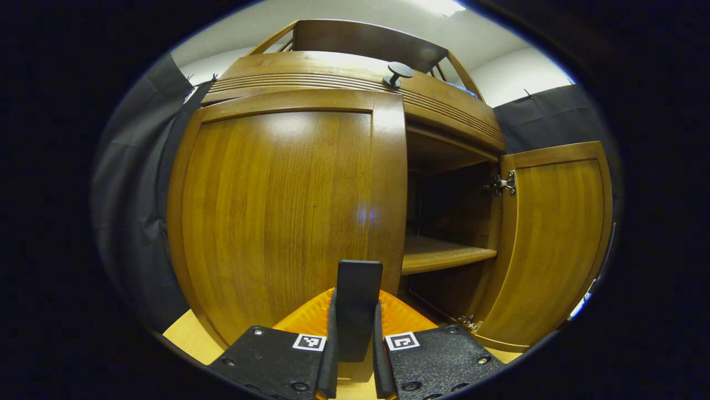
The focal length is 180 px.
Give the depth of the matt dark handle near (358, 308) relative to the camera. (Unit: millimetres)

approx. 99 millimetres

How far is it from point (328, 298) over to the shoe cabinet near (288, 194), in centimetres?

approx. 10.0 centimetres

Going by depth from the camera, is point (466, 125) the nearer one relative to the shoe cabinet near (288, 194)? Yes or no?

no

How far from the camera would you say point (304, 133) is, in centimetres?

approx. 14.6 centimetres

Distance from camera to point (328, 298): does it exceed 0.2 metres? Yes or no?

no

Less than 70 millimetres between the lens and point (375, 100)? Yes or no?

no

